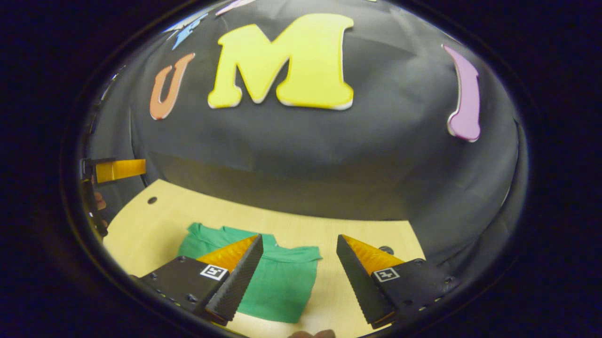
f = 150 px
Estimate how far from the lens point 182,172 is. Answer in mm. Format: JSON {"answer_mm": 430}
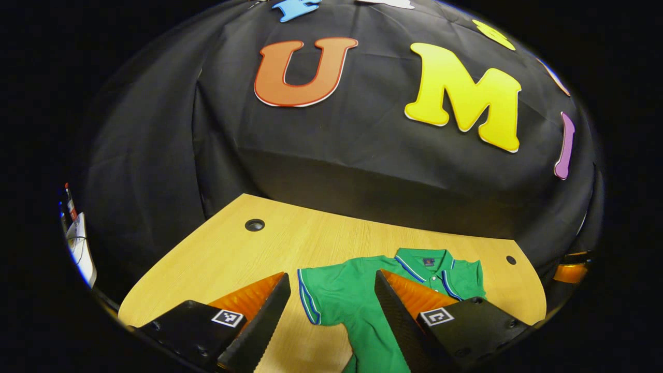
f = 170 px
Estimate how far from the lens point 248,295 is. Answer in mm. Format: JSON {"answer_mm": 84}
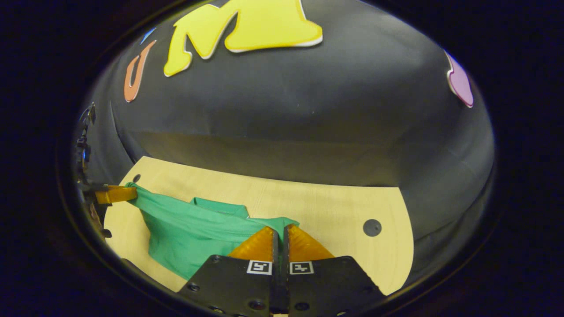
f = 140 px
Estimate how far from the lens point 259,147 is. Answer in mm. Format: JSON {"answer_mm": 283}
